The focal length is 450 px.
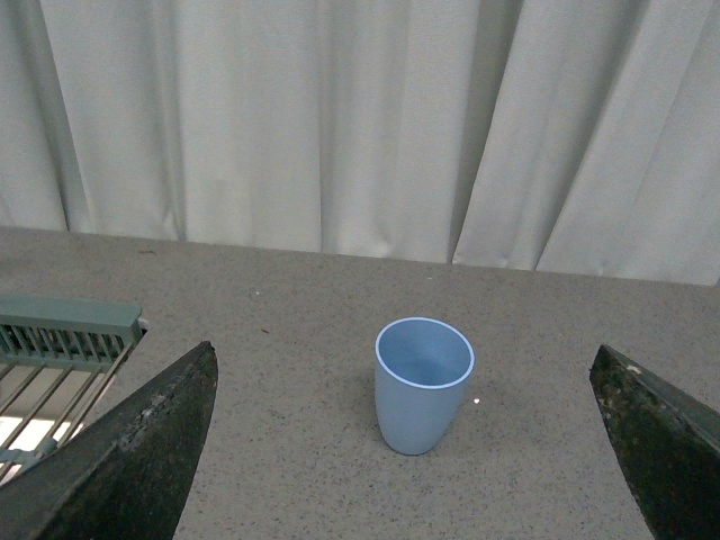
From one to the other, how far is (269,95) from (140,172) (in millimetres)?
228

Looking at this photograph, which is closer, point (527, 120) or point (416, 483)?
point (416, 483)

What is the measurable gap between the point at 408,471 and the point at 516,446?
108mm

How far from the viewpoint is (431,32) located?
49.7 centimetres

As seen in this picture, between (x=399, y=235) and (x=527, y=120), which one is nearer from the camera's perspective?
(x=527, y=120)

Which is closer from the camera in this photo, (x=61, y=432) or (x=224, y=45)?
(x=61, y=432)

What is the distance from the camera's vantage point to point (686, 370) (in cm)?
51.3

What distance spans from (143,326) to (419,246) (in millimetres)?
380

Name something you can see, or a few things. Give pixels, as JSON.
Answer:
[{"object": "green-framed wire rack", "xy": [62, 339]}]

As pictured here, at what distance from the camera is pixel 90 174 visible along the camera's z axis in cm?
62.7

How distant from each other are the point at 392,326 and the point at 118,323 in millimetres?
331

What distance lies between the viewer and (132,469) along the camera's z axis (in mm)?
69

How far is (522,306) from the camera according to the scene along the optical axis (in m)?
0.595

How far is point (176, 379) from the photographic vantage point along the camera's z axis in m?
0.083

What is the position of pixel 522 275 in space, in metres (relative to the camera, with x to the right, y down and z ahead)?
(0.239, -0.003, 0.657)

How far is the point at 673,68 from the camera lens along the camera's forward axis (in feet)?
1.610

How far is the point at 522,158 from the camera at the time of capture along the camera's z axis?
56.1 centimetres

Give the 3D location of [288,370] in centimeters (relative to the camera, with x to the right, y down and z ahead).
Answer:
(-7.5, 9.8, 47.3)
